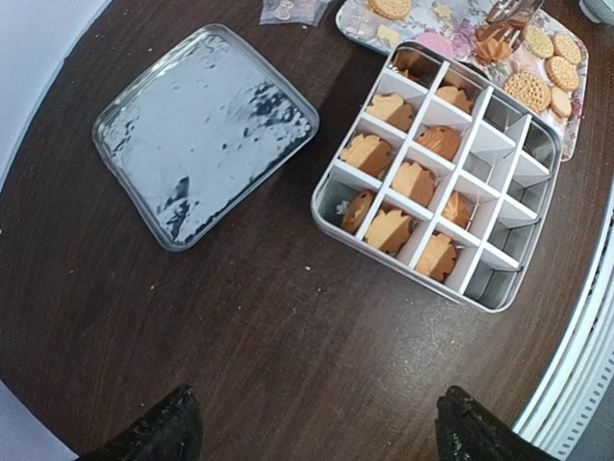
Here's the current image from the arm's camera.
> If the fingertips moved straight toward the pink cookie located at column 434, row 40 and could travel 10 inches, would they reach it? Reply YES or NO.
NO
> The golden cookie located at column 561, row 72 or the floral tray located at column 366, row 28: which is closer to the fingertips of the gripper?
The floral tray
